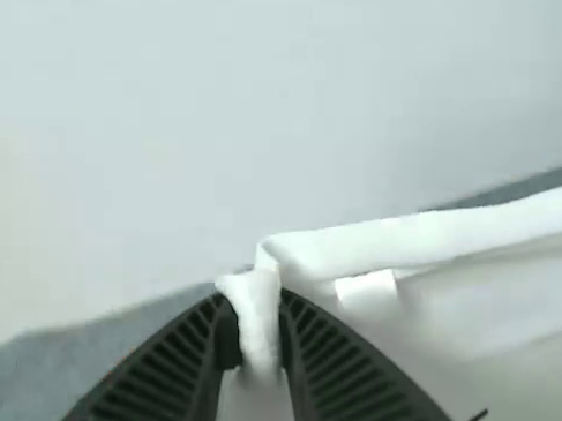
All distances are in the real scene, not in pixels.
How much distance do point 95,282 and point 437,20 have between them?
0.418 meters

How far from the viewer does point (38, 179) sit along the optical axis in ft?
1.506

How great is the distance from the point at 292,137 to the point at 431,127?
13.7 cm

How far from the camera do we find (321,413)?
3.49 inches

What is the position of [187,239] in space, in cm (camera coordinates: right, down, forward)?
(-9.7, 3.0, 53.9)

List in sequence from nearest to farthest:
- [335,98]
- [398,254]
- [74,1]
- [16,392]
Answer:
1. [398,254]
2. [74,1]
3. [335,98]
4. [16,392]

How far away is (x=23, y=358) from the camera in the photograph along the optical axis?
1.946 ft

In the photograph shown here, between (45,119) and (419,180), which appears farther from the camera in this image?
(419,180)

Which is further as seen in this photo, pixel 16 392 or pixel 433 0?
pixel 16 392

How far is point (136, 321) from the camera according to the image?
584 mm

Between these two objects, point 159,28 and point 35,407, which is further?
point 35,407

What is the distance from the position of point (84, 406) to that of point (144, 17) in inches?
13.97

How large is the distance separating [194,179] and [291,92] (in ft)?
0.404

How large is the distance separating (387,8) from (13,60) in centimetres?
29.0

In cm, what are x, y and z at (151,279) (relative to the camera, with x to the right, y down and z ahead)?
(-14.0, 7.5, 56.5)

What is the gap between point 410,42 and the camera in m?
0.441

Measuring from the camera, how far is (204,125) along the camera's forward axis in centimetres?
45.6

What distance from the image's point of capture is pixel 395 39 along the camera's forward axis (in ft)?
1.433

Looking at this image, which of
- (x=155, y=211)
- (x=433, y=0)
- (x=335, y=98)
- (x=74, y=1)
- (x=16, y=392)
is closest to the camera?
(x=74, y=1)

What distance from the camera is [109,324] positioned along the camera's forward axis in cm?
59.4

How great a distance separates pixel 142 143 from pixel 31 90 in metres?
0.094

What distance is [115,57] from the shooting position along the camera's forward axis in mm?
402

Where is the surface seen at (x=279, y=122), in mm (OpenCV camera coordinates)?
(-1, -79, 468)
